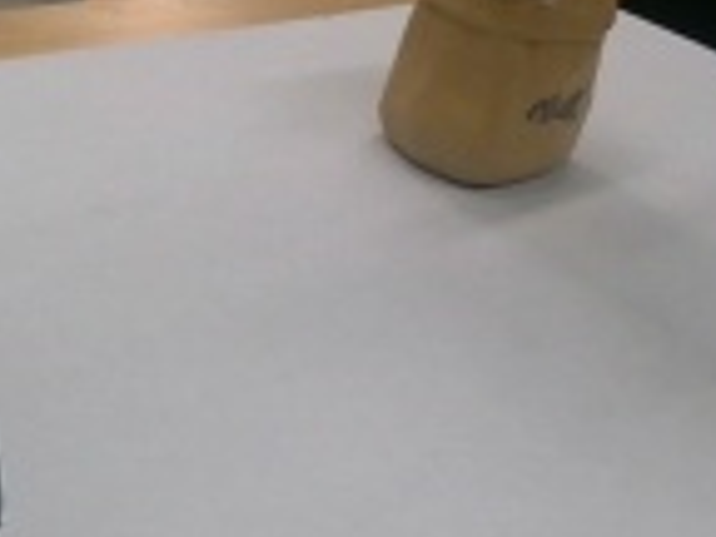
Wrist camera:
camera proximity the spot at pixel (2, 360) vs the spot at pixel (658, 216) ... The spot at pixel (2, 360).
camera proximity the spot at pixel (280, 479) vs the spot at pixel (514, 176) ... The spot at pixel (280, 479).
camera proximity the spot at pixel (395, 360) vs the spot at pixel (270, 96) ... The spot at pixel (395, 360).
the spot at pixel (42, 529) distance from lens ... 9.1 in.
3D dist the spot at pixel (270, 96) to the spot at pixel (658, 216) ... 6.5 in.
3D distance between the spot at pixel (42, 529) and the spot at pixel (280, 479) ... 2.2 in.
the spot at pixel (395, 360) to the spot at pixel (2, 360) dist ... 4.1 in.
